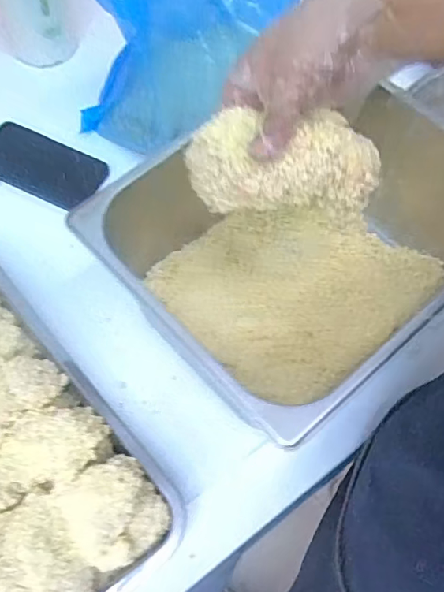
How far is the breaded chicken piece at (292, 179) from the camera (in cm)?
37.2
